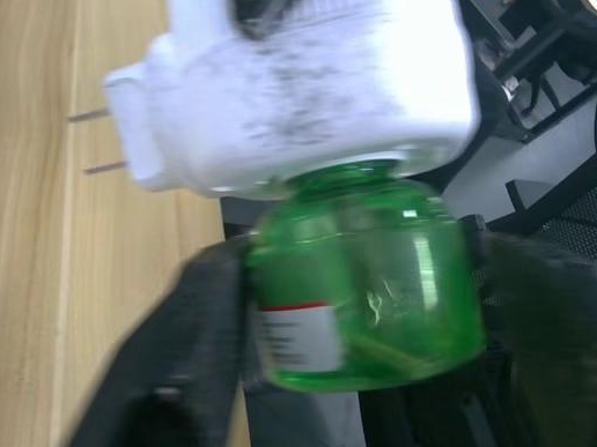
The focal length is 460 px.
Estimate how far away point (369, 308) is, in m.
0.08
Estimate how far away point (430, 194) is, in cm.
8.8
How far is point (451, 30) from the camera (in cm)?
7.3
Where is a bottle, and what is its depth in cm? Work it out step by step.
Position in the image: (365, 289)
Endpoints: (250, 299), (468, 255)
Size in the image = √((468 − 250)² + (299 − 255)²) = 222 px
True size ≈ 4.3 cm
Distance from the camera = focal length × true size / size in the image = 460 × 4.3 / 222 = 8.9 cm
